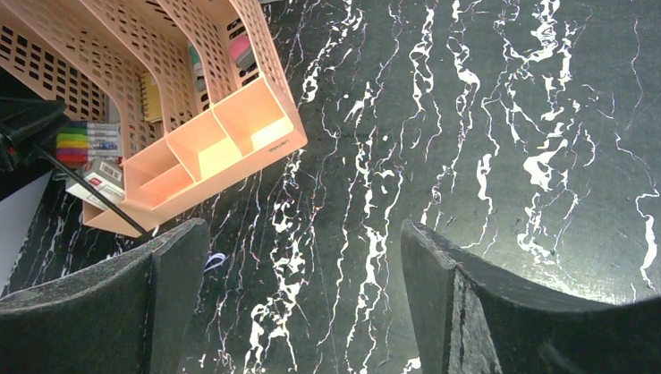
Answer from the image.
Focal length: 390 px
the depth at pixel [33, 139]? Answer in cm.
roughly 46.6 centimetres

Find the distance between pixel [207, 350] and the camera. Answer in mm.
roughly 489 millimetres

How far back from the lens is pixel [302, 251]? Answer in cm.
roughly 48.0 centimetres

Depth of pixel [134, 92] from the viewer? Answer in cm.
roughly 63.5 centimetres

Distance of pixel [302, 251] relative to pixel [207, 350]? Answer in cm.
roughly 17.6 centimetres

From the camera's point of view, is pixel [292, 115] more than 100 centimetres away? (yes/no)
no

